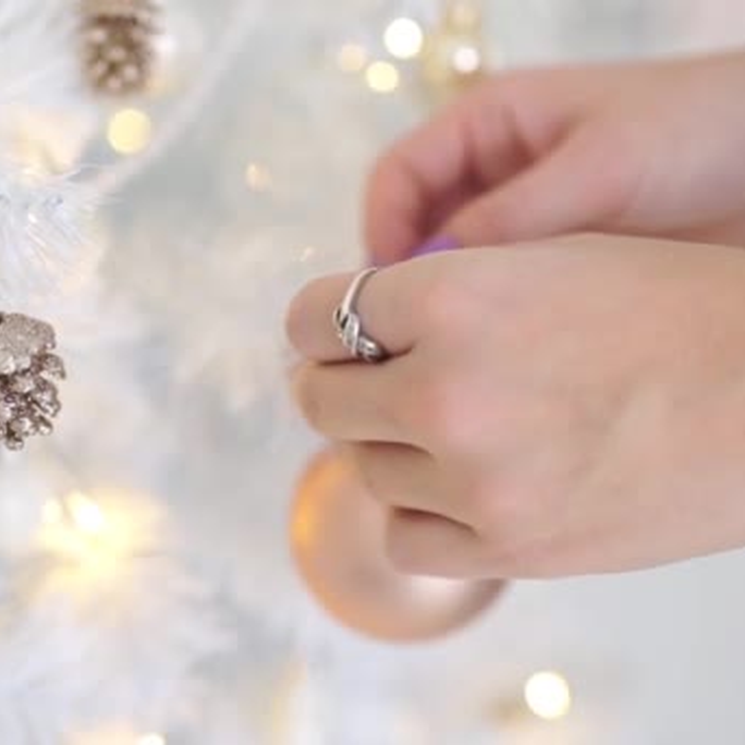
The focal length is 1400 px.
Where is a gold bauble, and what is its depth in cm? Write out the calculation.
Pixel: (367, 565)
Edges: (297, 493), (447, 632)
Size in pixels = √((447 - 297)² + (632 - 493)²) = 205 px
True size ≈ 6.4 cm
Depth = focal length · true size / size in pixels = 1400 · 6.4 / 205 = 43.7 cm
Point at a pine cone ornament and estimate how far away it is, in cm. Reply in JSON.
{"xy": [9, 375], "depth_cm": 32.4}
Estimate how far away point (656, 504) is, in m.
0.35
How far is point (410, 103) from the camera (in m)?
0.53
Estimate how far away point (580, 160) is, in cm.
42.3
